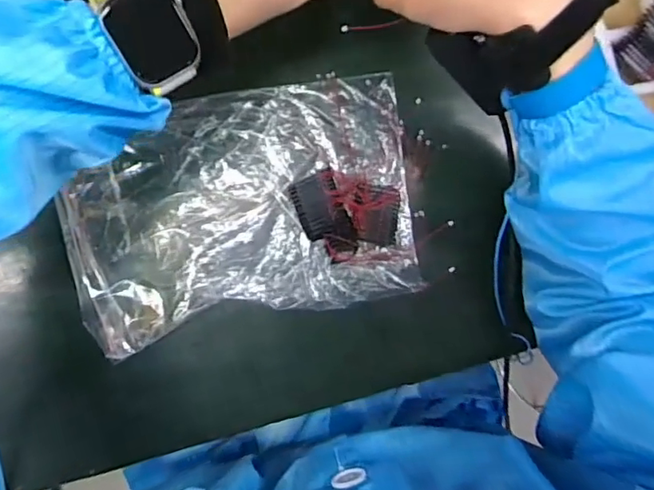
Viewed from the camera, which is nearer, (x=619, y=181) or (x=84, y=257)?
(x=619, y=181)

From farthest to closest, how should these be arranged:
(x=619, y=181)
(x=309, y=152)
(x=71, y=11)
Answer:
(x=309, y=152)
(x=619, y=181)
(x=71, y=11)

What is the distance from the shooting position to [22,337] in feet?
1.487

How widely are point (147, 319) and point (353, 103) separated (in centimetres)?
24.0

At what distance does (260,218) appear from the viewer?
440mm

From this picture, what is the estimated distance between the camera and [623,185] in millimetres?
333

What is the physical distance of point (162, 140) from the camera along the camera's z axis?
0.429m

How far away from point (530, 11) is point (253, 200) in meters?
0.244

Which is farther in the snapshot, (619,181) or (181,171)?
(181,171)

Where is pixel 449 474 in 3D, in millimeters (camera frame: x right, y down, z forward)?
(73, 138, 324)

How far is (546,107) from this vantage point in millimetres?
320

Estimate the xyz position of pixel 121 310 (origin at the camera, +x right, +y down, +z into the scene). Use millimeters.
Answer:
(-158, 51, 421)

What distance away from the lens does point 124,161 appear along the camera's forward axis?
0.426 meters

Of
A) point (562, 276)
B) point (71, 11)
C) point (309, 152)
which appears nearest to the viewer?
point (71, 11)

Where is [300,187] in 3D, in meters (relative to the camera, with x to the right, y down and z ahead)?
(-0.021, -0.046, 0.426)

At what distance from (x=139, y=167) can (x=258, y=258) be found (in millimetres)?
117

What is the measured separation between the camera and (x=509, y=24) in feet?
0.980

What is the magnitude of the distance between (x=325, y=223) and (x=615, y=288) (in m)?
0.211

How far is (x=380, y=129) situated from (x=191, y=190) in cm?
16.3

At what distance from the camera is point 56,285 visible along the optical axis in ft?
1.540

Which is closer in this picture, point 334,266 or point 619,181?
point 619,181

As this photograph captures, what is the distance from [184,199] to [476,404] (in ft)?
1.112

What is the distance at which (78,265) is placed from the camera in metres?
0.419
